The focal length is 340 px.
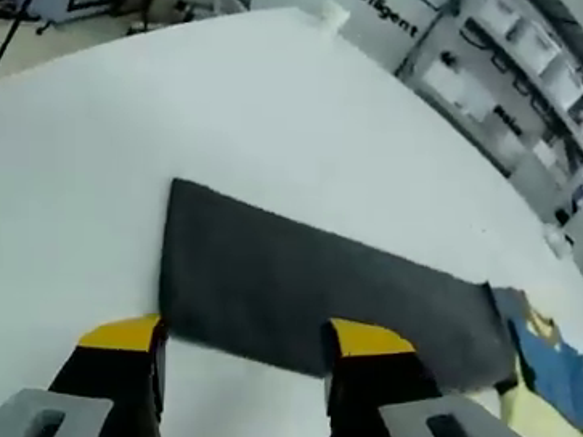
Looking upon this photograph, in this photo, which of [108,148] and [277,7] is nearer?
[108,148]

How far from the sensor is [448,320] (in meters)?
0.250

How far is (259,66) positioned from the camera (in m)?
0.374

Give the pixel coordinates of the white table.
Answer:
(4, 220)

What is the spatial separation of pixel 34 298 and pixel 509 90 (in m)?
3.003

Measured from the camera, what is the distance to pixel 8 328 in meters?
0.091

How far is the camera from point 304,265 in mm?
201

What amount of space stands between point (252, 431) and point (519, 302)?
1.316 feet

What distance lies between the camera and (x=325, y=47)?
63.7cm

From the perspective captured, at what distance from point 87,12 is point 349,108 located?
190.4 cm

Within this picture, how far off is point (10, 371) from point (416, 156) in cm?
52.3

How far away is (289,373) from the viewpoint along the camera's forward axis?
155mm

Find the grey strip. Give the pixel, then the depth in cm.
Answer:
[318, 293], 19.4 cm

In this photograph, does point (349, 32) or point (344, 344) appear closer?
point (344, 344)

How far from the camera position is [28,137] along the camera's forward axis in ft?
0.464

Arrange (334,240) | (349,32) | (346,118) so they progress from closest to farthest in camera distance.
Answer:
(334,240), (346,118), (349,32)

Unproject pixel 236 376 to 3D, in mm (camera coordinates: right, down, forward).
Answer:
(-22, 71, 140)

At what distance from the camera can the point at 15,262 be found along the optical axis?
107 mm

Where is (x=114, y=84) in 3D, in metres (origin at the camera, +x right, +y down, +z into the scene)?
(-0.128, -0.095, 0.210)
